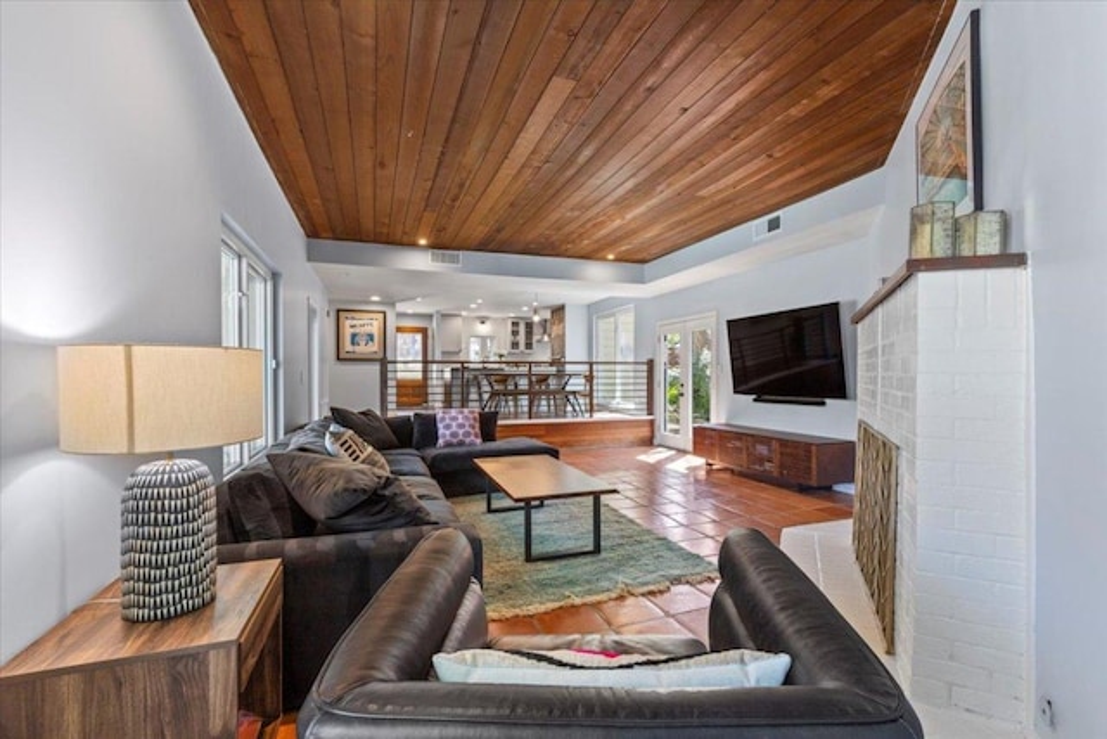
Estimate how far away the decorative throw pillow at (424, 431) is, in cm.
540.6
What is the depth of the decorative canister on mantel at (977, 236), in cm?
175.4
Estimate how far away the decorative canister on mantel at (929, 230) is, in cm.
186.8
